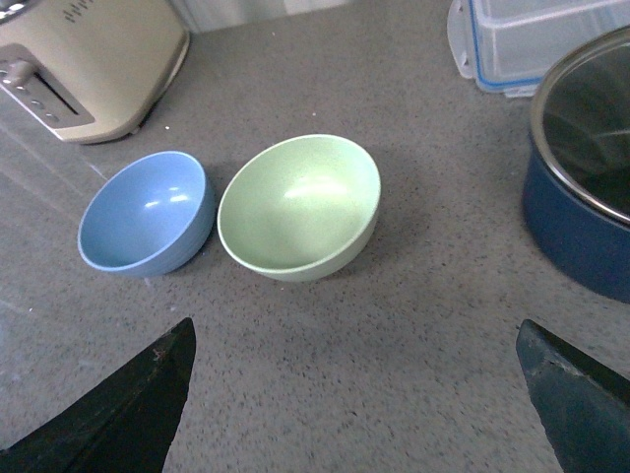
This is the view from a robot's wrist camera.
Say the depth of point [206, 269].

Around 362 mm

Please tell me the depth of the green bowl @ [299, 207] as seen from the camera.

Around 354 mm

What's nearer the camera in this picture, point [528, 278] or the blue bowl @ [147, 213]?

Point [528, 278]

